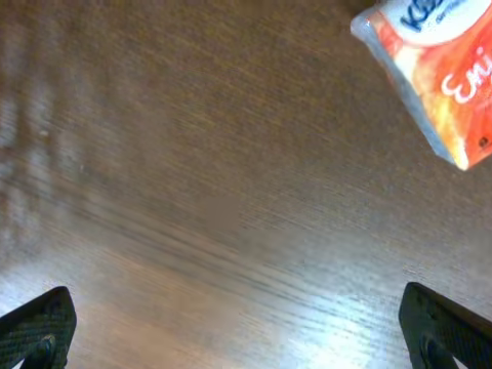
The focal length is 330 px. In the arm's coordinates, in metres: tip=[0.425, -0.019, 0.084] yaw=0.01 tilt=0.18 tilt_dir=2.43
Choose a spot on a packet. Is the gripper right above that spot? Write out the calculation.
Packet: pixel (469, 54)
Going straight down, the gripper lands at: (261, 192)
Error right in the image ~ 0.074 m
Error up in the image ~ 0.070 m
Image right, in the arm's axes = (cos(yaw), sin(yaw)) = (cos(0.01), sin(0.01)) = (1.000, 0.010)
Image up, in the arm's axes = (-sin(yaw), cos(yaw)) = (-0.010, 1.000)
Move = error right * image right + error up * image up = 0.074 * (1.000, 0.010) + 0.070 * (-0.010, 1.000) = (0.073, 0.071) m
New position = tip + move = (0.425, -0.019) + (0.073, 0.071) = (0.498, 0.052) m
Distance to move = sqrt(0.073**2 + 0.071**2) = 0.102 m
Lined up (within 0.02 m)? 0.102 >= 0.02, so no
